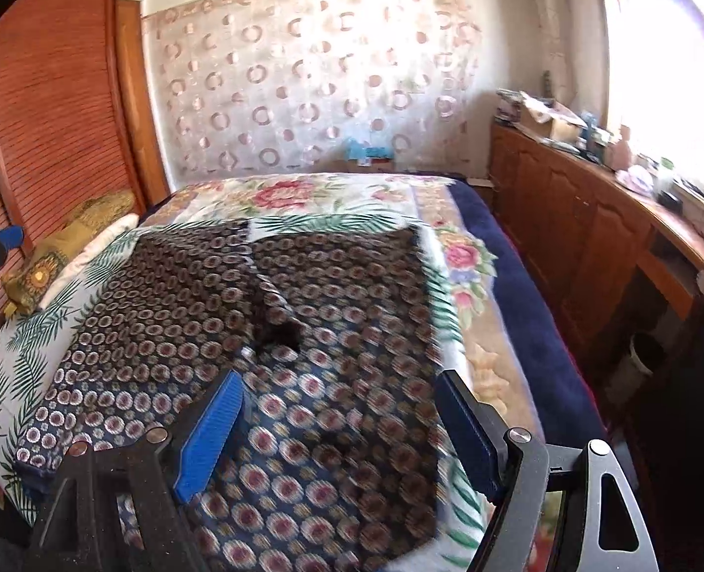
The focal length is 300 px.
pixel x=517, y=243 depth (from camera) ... 160 centimeters
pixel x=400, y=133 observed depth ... 186 centimeters
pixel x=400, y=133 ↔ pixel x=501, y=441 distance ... 211 centimeters
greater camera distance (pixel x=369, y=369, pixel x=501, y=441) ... Pixel x=369, y=369
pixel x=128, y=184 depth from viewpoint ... 107 centimeters
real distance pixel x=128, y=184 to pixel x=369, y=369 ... 145 centimeters
